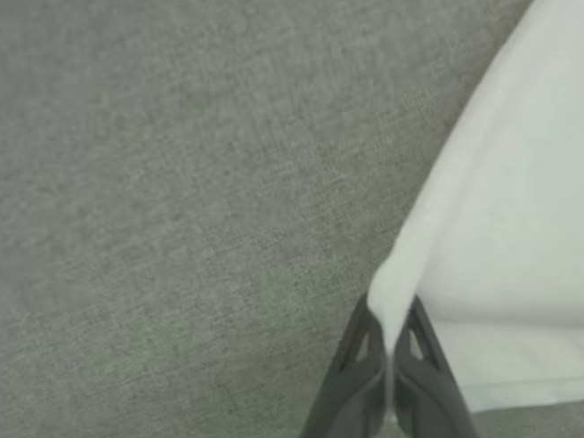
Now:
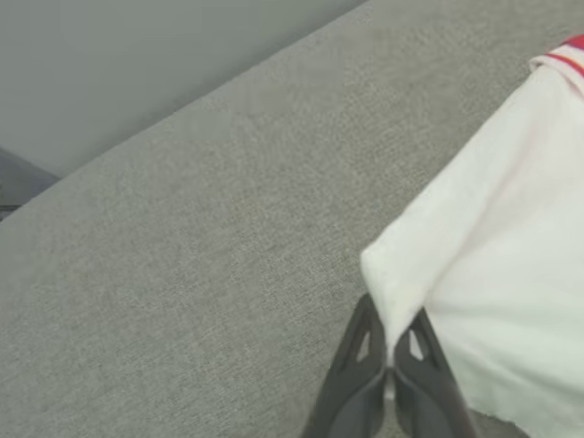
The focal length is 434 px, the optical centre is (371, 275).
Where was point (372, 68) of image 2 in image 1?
out of view
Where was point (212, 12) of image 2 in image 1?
out of view
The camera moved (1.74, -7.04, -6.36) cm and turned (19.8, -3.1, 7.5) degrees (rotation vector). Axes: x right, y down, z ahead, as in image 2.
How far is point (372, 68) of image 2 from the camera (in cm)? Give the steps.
Same point in image 1: out of view, so can't triangulate
Depth ≈ 23.1 cm
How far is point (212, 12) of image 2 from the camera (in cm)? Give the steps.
Same point in image 1: out of view, so can't triangulate
Depth ≈ 40.7 cm
